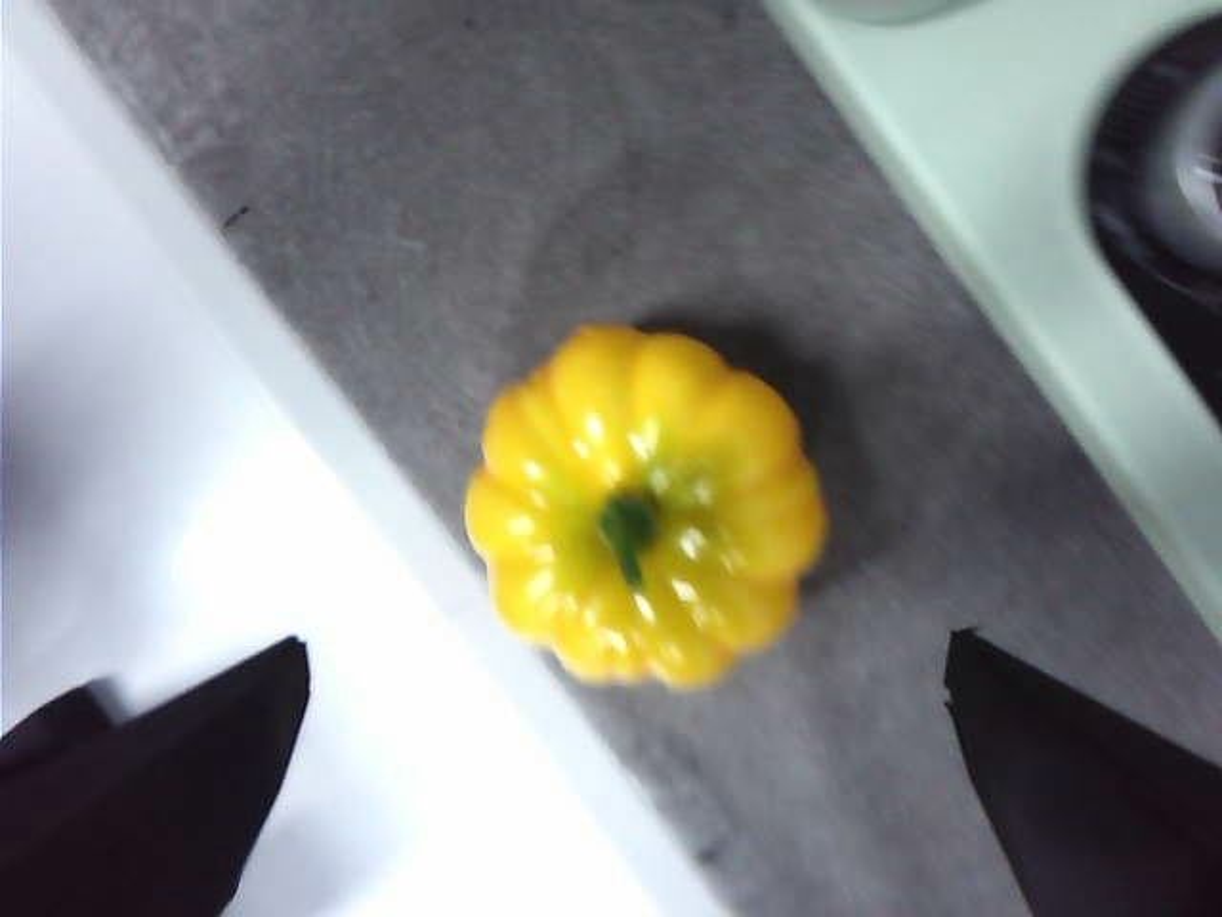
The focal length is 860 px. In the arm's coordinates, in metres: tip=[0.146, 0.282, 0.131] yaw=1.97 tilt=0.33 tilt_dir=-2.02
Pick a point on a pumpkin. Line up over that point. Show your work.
Pumpkin: pixel (648, 505)
Going straight down, the gripper lands at: (688, 569)
Error right in the image ≈ -0.009 m
Error up in the image ≈ 0.012 m
Image right, in the arm's axes = (cos(yaw), sin(yaw)) = (cos(1.97), sin(1.97)) = (-0.389, 0.921)
Image up, in the arm's axes = (-sin(yaw), cos(yaw)) = (-0.921, -0.389)
Move = error right × image right + error up × image up = -0.009 × (-0.389, 0.921) + 0.012 × (-0.921, -0.389) = (-0.008, -0.013) m
Target = tip + move = (0.146, 0.282) + (-0.008, -0.013) = (0.138, 0.269) m
Distance to move = √((-0.008)² + (-0.013)²) = 0.015 m
Lined up to begin with (within 0.02 m)? 0.015 < 0.02, so yes
